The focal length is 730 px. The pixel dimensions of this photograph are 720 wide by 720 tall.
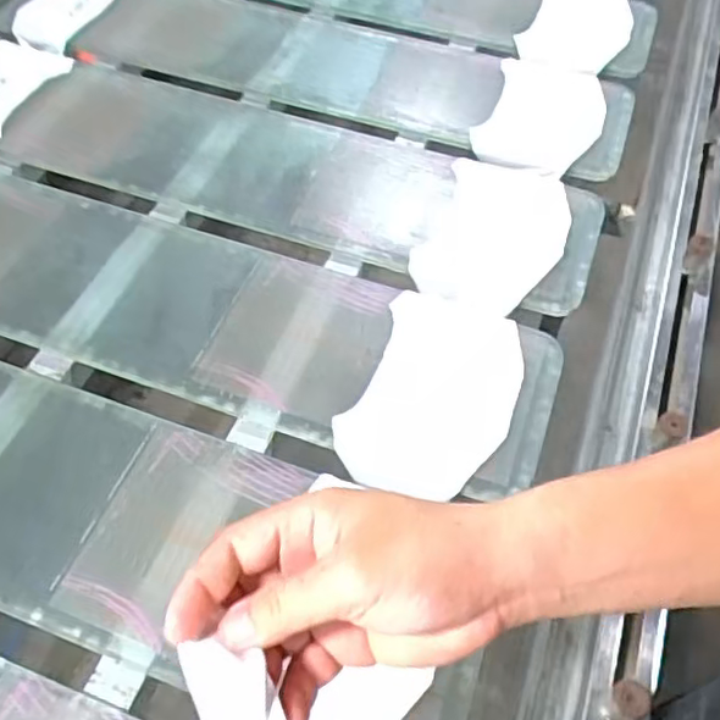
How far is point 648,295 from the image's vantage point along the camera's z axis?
79.6cm

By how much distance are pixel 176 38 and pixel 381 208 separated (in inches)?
16.99

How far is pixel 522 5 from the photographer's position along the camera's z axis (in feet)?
3.717

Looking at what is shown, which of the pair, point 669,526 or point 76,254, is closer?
point 669,526

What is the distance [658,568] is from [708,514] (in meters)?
0.033

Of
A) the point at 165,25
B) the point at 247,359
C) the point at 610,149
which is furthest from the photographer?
the point at 165,25

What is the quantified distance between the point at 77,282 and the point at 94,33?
45.2cm

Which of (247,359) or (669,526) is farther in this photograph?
(247,359)

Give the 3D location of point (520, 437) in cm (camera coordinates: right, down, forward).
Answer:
(14.8, 7.1, 67.5)

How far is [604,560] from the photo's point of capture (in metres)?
0.314

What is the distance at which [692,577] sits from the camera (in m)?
0.324

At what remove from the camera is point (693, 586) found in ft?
1.071

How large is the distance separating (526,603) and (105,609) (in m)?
0.391

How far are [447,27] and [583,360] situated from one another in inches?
37.01

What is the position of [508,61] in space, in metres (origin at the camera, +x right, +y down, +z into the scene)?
(0.208, -0.419, 1.027)

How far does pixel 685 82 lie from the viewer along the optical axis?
3.334ft

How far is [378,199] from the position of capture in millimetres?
849

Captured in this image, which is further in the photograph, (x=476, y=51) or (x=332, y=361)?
(x=476, y=51)

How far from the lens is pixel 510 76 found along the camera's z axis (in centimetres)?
101.7

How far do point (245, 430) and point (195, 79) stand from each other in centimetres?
55.1

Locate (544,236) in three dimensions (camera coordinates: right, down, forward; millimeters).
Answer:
(211, -141, 835)

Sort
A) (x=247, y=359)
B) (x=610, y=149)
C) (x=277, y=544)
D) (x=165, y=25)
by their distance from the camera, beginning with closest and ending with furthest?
(x=277, y=544) < (x=247, y=359) < (x=610, y=149) < (x=165, y=25)

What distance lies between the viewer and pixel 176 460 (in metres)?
0.651
